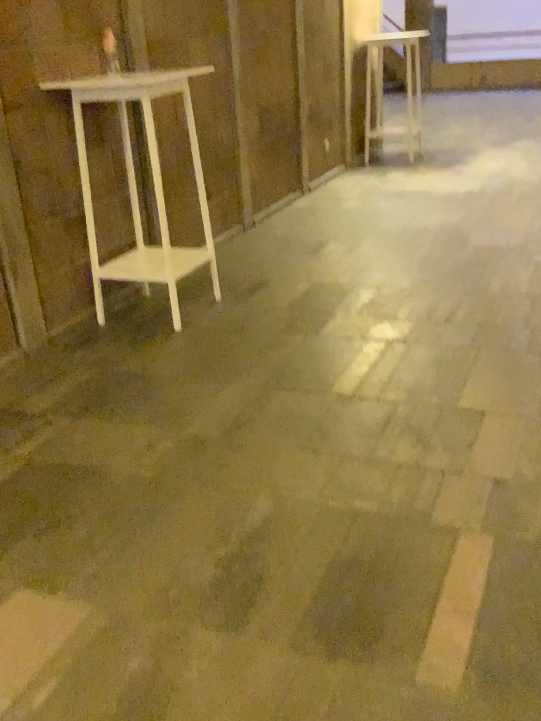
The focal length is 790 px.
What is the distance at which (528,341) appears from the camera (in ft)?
11.5

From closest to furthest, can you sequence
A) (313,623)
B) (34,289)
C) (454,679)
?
1. (454,679)
2. (313,623)
3. (34,289)

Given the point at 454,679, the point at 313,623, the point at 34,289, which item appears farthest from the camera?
the point at 34,289

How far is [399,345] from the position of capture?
3.54m

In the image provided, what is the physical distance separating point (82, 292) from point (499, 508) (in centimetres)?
251

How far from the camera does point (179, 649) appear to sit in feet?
6.23

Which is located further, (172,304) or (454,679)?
(172,304)

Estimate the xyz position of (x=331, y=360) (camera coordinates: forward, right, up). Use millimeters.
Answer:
(3468, 270, 3)

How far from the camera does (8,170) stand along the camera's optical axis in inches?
135

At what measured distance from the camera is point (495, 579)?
6.77 ft

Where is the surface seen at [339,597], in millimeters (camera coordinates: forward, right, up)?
(2034, 177, -610)

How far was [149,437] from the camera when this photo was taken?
2922 mm

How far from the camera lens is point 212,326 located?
4.00 m

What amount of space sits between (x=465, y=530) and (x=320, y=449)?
0.66m

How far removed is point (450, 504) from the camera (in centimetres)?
239

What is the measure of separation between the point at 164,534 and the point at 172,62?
3.34 metres

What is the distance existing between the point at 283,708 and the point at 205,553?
1.95 ft

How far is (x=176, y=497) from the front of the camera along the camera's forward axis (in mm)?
2512

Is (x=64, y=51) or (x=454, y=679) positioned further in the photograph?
(x=64, y=51)

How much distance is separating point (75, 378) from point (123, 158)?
1400mm

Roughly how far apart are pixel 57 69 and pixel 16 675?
112 inches

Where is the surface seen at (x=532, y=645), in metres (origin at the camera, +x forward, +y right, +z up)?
(1.85, 0.61, -0.67)

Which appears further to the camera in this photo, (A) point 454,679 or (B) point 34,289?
(B) point 34,289
